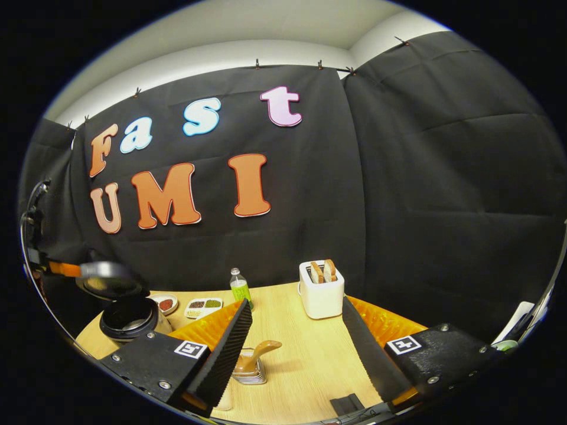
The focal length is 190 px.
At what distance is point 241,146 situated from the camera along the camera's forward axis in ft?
2.59

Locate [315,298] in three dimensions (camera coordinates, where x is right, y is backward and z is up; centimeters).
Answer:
(9.3, -50.0, -29.1)

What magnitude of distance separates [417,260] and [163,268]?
1182 millimetres

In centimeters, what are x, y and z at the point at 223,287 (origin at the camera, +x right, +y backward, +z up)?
(-30.3, -84.0, -41.9)

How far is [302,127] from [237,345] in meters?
0.93

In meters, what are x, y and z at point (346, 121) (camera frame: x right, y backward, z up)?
(0.324, -0.849, 0.546)

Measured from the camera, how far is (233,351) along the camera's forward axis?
8.4 centimetres

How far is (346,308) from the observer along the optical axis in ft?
0.42

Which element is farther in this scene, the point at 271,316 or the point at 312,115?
the point at 312,115

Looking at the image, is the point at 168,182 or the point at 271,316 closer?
the point at 271,316

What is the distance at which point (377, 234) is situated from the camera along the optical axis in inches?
32.89

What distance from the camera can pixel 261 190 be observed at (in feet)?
2.70

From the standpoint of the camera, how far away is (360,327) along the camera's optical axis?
0.298ft

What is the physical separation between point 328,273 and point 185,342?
1.679ft

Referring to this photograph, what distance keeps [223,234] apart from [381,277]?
79.9cm

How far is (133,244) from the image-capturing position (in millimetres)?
747

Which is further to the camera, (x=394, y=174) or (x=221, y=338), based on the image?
(x=394, y=174)

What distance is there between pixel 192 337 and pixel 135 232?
97.2cm

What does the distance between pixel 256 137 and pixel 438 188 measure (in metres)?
0.80

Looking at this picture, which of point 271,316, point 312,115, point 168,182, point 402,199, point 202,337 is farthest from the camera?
point 312,115

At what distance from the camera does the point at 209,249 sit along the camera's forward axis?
0.81m

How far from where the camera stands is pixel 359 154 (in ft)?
2.89

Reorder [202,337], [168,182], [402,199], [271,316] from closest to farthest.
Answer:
[202,337]
[271,316]
[402,199]
[168,182]
